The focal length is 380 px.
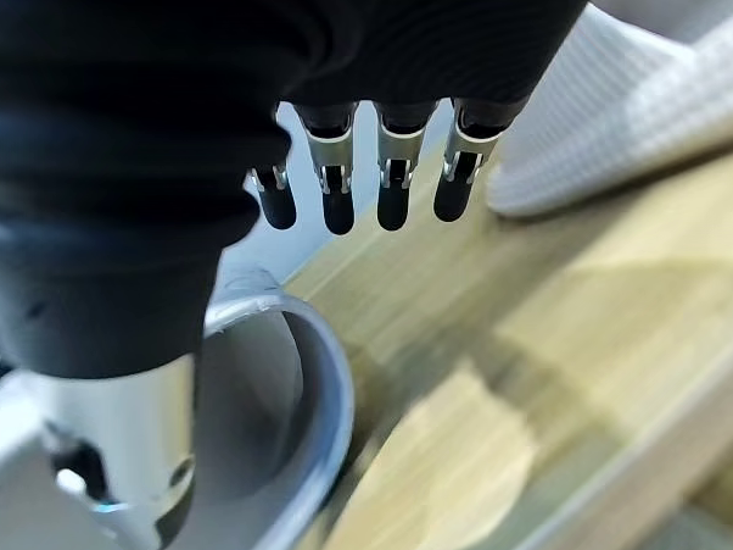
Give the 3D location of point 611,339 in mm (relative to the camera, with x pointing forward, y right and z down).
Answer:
(119, 74, 20)

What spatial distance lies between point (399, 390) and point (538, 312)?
0.236 feet

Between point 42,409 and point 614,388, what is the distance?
130 millimetres

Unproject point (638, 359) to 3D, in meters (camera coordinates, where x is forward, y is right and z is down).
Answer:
(0.108, 0.074, 0.023)

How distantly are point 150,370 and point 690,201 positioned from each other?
6.73 inches

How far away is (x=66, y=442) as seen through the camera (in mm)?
65

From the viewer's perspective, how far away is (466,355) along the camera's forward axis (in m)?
0.165

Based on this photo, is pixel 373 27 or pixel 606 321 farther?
pixel 606 321

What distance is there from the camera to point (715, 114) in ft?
0.457

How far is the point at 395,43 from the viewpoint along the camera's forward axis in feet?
0.220

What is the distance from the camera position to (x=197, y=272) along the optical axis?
0.197ft

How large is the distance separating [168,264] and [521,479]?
103mm

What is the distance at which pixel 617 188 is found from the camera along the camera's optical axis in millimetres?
176

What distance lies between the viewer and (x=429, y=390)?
16.6cm

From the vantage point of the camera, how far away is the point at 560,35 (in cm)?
7.3

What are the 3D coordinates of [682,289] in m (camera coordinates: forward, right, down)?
(0.114, 0.091, 0.004)

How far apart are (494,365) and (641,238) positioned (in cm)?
6.9

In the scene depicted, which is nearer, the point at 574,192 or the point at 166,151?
the point at 166,151

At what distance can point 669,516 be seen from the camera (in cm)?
9.9

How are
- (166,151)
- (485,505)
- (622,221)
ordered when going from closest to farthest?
1. (166,151)
2. (485,505)
3. (622,221)

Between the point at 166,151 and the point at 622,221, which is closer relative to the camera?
the point at 166,151

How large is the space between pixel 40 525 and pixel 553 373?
0.585 ft

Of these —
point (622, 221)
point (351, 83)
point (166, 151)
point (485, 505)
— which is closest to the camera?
point (166, 151)
